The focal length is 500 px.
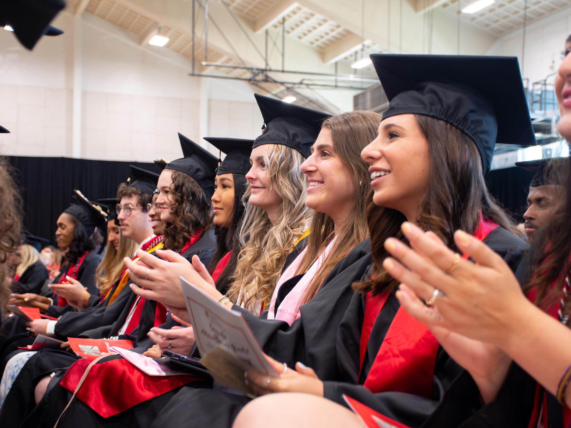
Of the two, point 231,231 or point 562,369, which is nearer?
point 562,369

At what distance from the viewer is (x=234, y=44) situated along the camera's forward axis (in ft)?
37.1

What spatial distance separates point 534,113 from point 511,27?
3.54 metres

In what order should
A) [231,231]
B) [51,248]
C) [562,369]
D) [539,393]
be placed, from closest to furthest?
[562,369], [539,393], [231,231], [51,248]

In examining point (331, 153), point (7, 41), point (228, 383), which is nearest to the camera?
point (228, 383)

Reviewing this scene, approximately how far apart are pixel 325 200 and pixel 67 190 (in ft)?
39.7

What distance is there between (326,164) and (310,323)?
0.79m

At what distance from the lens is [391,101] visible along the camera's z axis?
177cm

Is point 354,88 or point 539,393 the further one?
point 354,88

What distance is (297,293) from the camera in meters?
2.07

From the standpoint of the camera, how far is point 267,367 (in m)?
1.26

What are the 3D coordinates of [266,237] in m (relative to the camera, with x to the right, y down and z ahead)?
(-0.11, 0.13, 2.82)

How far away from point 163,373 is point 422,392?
101 cm

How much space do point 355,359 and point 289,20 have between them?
11.3 meters

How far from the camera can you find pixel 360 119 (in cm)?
227

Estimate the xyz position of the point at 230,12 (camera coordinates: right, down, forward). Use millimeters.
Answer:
(-1175, -4326, 10705)

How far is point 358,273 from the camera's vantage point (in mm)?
1806

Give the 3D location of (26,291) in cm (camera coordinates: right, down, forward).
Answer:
(-328, 98, 635)

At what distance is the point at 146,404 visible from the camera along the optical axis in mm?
1863

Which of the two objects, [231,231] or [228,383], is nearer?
[228,383]

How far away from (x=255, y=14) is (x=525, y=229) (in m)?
10.4

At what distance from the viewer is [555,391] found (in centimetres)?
87

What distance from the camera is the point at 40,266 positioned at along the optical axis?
6671mm
